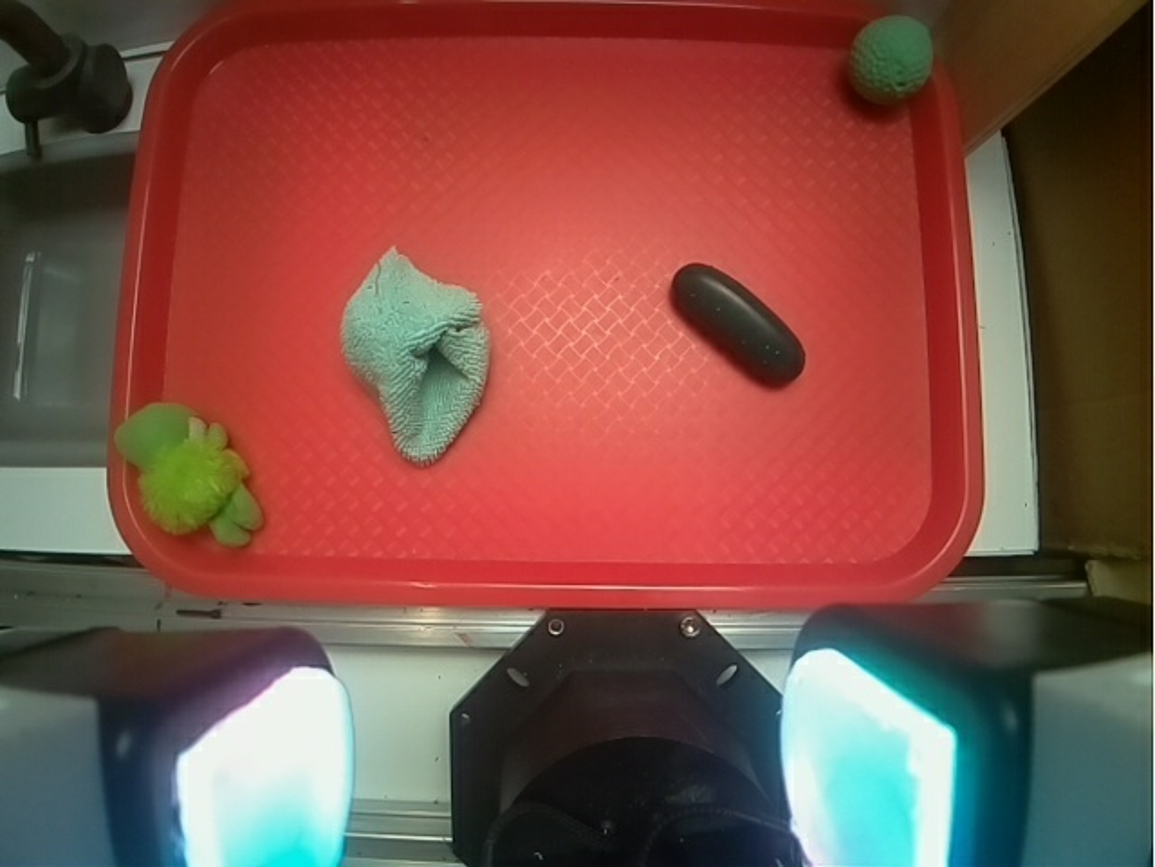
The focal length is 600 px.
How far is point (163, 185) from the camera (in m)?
0.295
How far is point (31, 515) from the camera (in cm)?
30.7
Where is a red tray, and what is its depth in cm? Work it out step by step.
Position in the image: (544, 524)
Edges: (121, 304), (973, 304)
Size in the image = 973 - 121 = 852 px
True size ≈ 42.0 cm
Distance = focal length × true size / size in the image = 600 × 42.0 / 852 = 29.6 cm
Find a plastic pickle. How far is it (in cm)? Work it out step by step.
Position in the image: (739, 324)
Edges: (677, 272), (798, 374)
Size in the image = √((798 - 677)² + (374 - 272)²) = 158 px
True size ≈ 7.5 cm
Distance = focal length × true size / size in the image = 600 × 7.5 / 158 = 28.5 cm
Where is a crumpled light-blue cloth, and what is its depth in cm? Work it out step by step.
Position in the image: (419, 353)
Edges: (343, 316), (480, 401)
Size in the image = √((480 - 343)² + (401 - 316)²) = 161 px
True size ≈ 7.3 cm
Distance = focal length × true size / size in the image = 600 × 7.3 / 161 = 27.2 cm
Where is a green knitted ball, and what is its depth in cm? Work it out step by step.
Position in the image: (888, 55)
Edges: (850, 59), (933, 59)
Size in the image = 933 - 850 = 83 px
True size ≈ 4.0 cm
Distance = focal length × true size / size in the image = 600 × 4.0 / 83 = 28.9 cm
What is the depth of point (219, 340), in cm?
29.7
